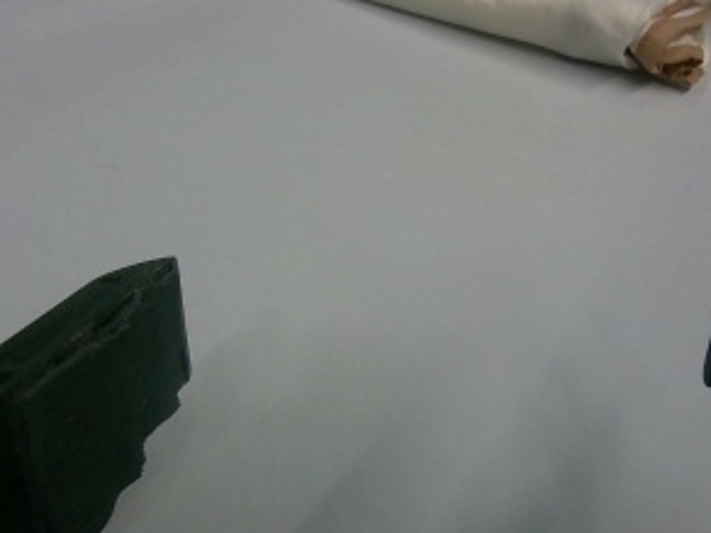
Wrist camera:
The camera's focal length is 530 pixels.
The depth of the cloth at (539, 10) is 10.0 inches.
Point (273, 285) has a depth from the camera of 6.7 inches.
By my estimate, point (118, 485) is 2.9 inches from the camera.
Seen from the camera, point (534, 507) lies at a depth of 4.9 inches.
In this image, the depth of point (580, 519) is roughly 4.8 inches.
Of point (490, 120) and point (28, 344), the one farther from the camera is point (490, 120).
From the lens, point (385, 473) is about 5.1 inches away.
The vector from point (580, 519) to the cloth at (539, 10) has a length of 9.1 inches.
